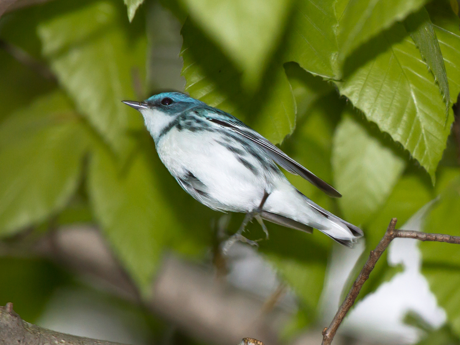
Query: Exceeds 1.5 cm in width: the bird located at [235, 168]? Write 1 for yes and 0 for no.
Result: 1
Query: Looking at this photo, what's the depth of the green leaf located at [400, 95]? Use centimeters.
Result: 26.6
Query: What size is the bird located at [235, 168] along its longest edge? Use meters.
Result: 0.112
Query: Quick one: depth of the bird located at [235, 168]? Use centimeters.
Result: 25.0
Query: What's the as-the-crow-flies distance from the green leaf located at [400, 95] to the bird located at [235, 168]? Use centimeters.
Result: 8.0
